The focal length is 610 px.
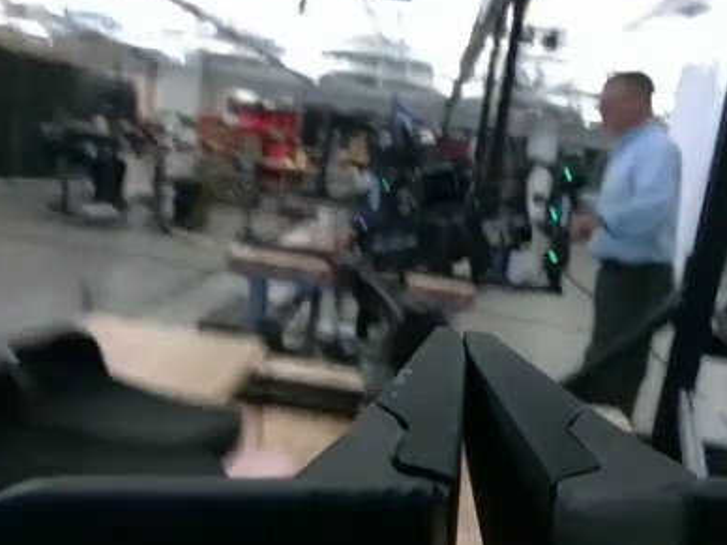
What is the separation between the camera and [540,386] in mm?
79

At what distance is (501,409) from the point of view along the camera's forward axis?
7.7 centimetres

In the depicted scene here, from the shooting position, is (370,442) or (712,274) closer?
(370,442)

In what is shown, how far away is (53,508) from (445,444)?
39mm

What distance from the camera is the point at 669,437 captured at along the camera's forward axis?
0.78m

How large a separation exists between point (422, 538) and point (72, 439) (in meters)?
0.39

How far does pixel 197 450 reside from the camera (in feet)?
1.21

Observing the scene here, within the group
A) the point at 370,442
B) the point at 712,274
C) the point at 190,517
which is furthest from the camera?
the point at 712,274

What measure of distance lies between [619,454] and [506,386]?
0.066 ft

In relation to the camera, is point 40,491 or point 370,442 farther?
point 370,442

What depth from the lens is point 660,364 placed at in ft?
2.61

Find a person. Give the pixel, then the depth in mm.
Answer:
(630, 233), 1798 mm

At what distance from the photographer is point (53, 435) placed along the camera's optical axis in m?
0.38

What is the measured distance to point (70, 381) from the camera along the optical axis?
0.44 metres

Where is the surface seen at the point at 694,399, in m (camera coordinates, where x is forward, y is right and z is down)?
(0.770, 0.439, 0.169)

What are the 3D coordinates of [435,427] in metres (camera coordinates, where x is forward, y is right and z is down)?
(0.069, 0.008, 0.018)

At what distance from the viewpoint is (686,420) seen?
2.524ft
